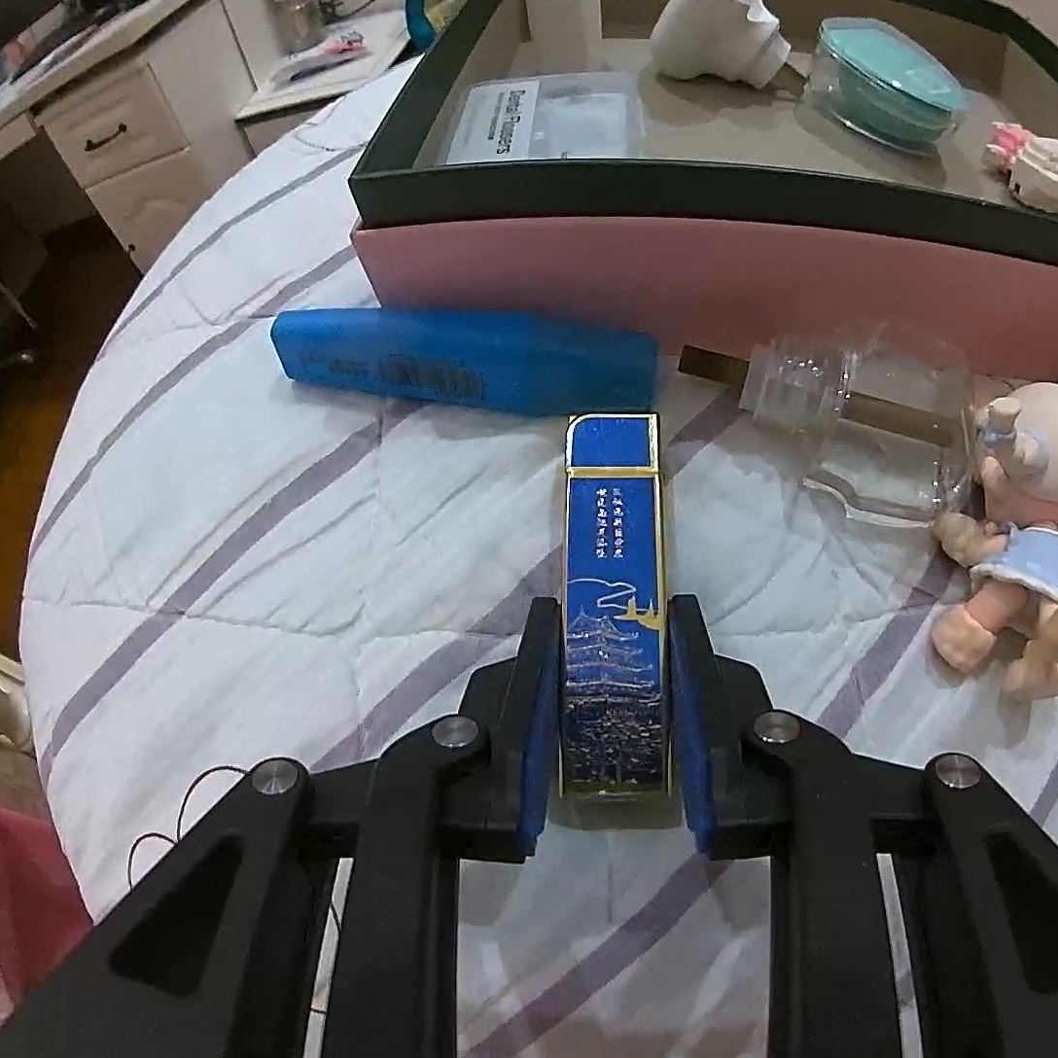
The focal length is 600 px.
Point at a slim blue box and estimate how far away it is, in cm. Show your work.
Position in the image: (613, 588)
Opposite edges: (563, 605), (666, 605)
Apparent size = 666 - 563 = 103 px
Real size ≈ 2.0 cm
Distance = focal length × real size / apparent size = 600 × 2.0 / 103 = 11.7 cm
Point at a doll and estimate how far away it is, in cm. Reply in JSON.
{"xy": [1040, 522], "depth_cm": 11.2}
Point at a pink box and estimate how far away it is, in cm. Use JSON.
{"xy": [776, 288], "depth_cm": 13.2}
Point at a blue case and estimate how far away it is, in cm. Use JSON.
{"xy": [466, 362], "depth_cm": 13.8}
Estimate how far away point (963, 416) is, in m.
0.129
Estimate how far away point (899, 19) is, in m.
0.232
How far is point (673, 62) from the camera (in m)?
0.213
